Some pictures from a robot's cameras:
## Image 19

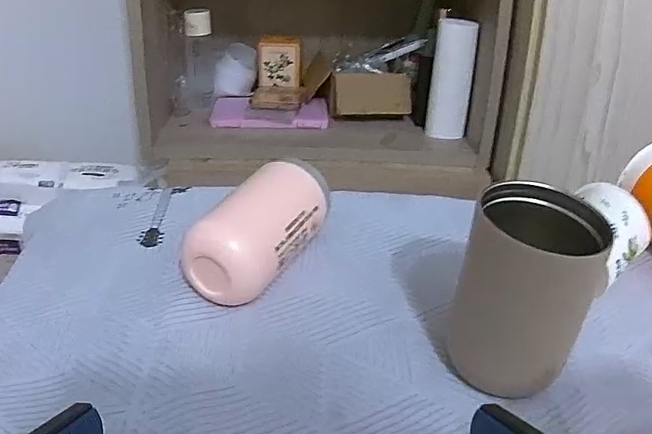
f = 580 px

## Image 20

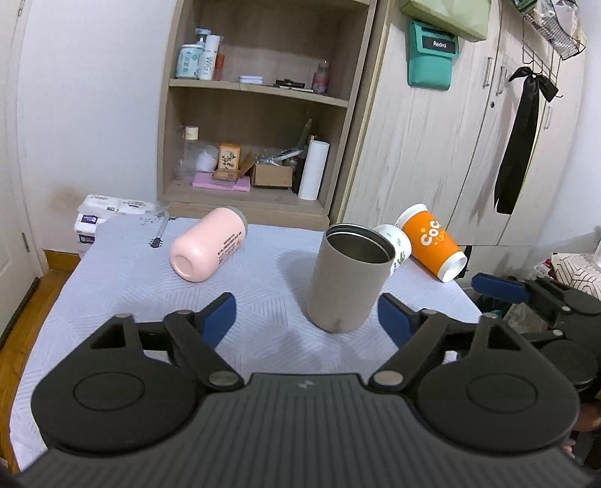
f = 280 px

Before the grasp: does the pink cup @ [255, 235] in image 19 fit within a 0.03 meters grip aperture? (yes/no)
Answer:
no
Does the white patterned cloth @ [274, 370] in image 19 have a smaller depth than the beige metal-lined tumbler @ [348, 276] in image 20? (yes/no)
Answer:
no
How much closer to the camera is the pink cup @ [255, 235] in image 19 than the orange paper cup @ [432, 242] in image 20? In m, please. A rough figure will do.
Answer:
0.09 meters
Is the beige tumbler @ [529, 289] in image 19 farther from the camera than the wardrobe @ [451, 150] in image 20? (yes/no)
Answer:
no
